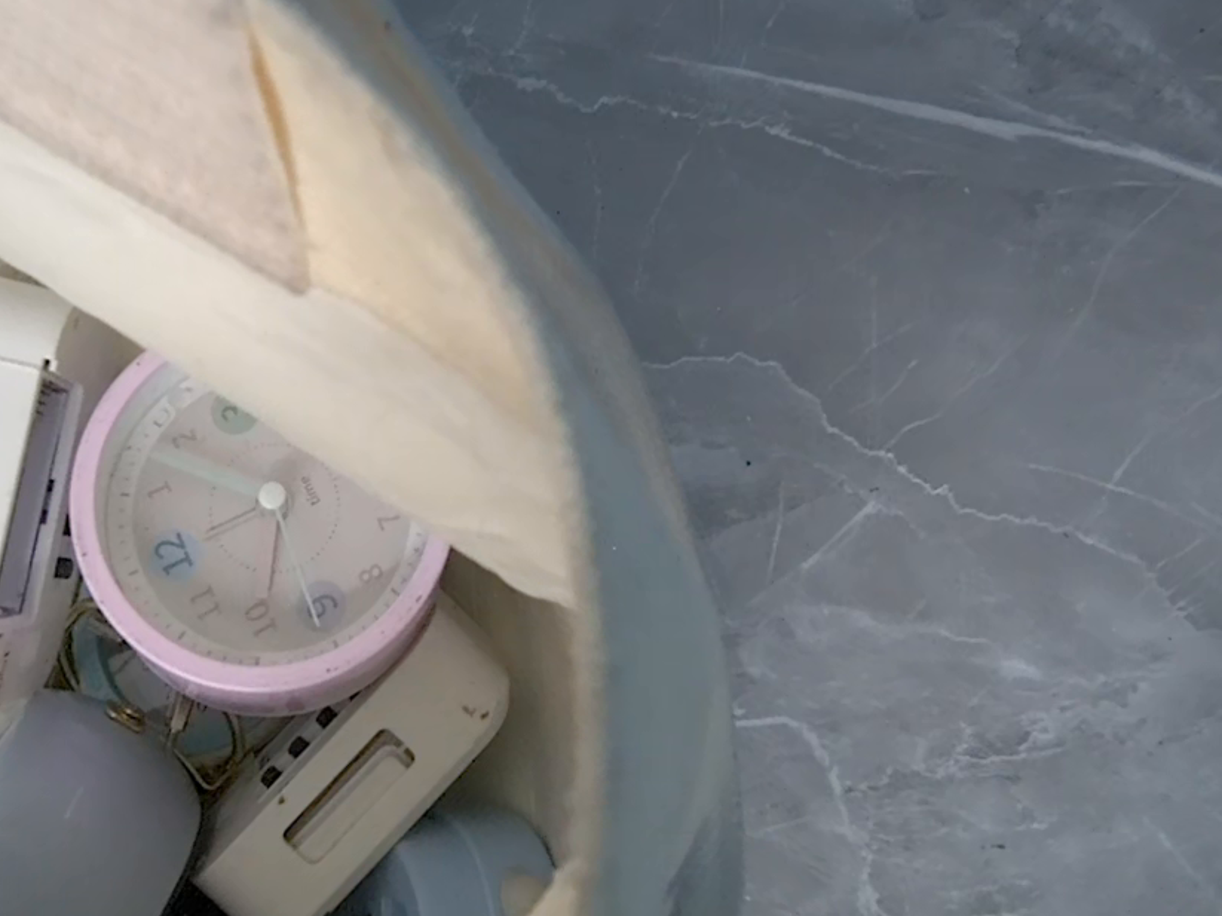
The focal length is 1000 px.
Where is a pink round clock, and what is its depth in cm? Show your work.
Pixel: (259, 573)
Opposite edges: (74, 460), (389, 665)
Size in the image = √((389 - 74)² + (665 - 460)²) = 376 px
True size ≈ 7.9 cm
Distance from the camera = focal length · true size / size in the image = 1000 · 7.9 / 376 = 21.0 cm
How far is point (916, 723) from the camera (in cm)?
29.9
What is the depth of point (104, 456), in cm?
21.7
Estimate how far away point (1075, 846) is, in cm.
28.4
